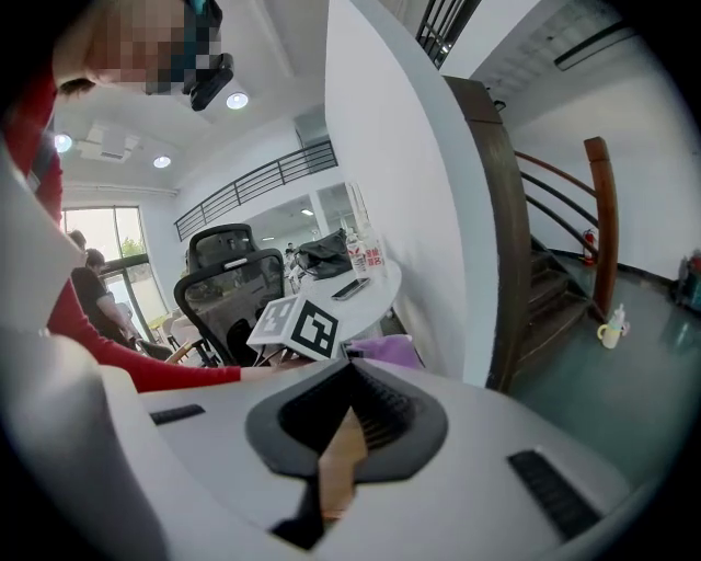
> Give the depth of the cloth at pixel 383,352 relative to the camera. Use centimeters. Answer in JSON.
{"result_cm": 28.3}
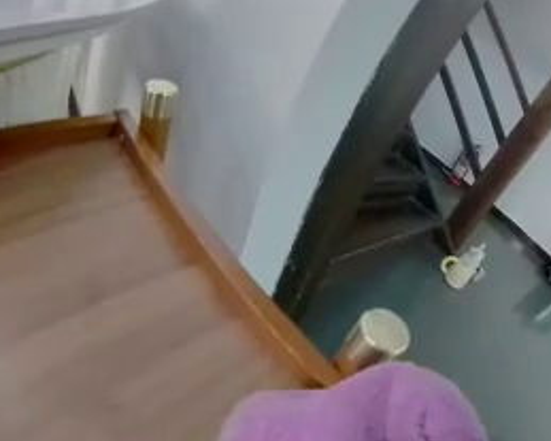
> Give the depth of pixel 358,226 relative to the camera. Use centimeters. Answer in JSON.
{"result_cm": 121.4}
